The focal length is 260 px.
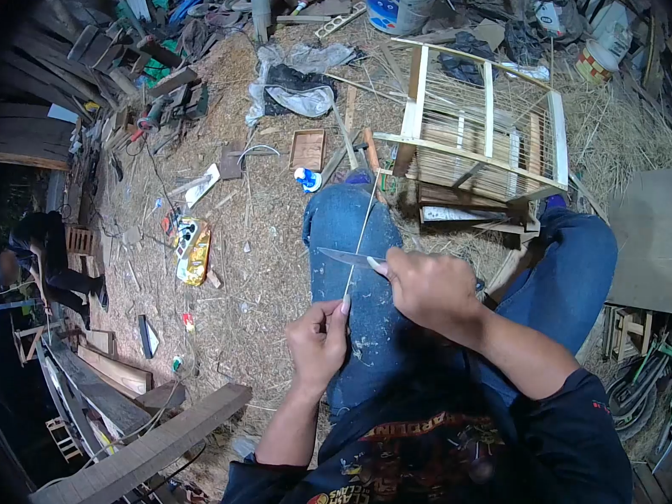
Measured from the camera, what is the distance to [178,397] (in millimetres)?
994

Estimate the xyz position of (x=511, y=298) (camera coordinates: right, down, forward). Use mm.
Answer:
(334, 87, 413)

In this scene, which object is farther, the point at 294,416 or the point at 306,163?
the point at 306,163

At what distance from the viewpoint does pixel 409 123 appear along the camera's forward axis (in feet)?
1.480

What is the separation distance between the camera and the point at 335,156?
0.862 meters

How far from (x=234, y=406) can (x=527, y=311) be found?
3.249 feet

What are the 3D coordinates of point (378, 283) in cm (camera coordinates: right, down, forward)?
(5.8, 4.2, 34.9)

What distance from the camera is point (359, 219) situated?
13.29 inches

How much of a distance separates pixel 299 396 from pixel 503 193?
23.23 inches

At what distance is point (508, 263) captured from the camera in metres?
0.705

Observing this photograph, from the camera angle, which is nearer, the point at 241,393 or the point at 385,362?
the point at 385,362

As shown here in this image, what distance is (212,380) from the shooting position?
38.97 inches

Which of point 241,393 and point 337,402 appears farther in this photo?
point 241,393

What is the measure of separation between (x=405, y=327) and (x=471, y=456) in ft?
0.754

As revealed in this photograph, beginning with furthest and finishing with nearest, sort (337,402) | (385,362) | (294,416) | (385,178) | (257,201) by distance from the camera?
(257,201), (385,178), (337,402), (385,362), (294,416)

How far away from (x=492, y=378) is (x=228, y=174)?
3.498 ft

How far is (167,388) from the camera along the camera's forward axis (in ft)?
3.165

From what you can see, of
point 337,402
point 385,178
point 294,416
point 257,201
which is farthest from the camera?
point 257,201

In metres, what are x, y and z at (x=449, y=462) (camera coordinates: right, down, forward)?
(0.126, 0.240, 0.203)

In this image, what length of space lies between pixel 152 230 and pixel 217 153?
579 mm

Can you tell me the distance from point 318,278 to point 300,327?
0.083 metres

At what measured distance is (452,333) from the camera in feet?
0.907

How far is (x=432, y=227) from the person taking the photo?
0.713 metres
